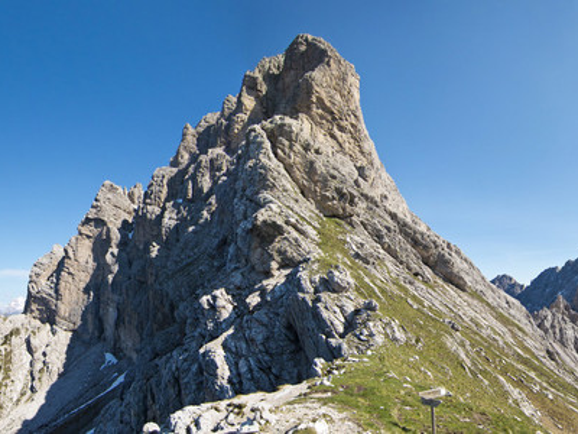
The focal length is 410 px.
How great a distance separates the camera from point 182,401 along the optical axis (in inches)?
1920

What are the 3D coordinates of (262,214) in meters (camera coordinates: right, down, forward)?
(-4.33, -0.13, 64.00)

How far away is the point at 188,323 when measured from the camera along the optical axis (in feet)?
222

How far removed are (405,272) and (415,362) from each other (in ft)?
142

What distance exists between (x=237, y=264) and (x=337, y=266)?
71.7 ft

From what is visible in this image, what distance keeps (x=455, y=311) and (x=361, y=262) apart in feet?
69.0

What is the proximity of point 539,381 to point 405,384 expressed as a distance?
157 ft

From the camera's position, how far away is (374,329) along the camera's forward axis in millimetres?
41258

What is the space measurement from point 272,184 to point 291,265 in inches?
917

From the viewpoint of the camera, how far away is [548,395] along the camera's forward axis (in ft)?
192

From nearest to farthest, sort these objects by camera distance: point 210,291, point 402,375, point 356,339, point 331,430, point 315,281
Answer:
1. point 331,430
2. point 402,375
3. point 356,339
4. point 315,281
5. point 210,291

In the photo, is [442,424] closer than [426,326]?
Yes

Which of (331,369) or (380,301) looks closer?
(331,369)

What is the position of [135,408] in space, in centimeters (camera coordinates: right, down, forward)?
(-2559, 3188, 6676)

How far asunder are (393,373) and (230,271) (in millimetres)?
41194

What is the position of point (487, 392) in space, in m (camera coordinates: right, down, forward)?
(19.85, 17.79, 42.19)

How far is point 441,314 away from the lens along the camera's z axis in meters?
67.0

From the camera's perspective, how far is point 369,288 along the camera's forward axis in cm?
5644

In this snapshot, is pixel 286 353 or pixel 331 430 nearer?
pixel 331 430

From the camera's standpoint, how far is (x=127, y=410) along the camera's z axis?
69.9m

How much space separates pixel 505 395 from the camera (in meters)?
44.6

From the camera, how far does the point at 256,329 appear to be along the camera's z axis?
48.2 m

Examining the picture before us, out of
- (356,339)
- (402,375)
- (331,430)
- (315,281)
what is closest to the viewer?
(331,430)
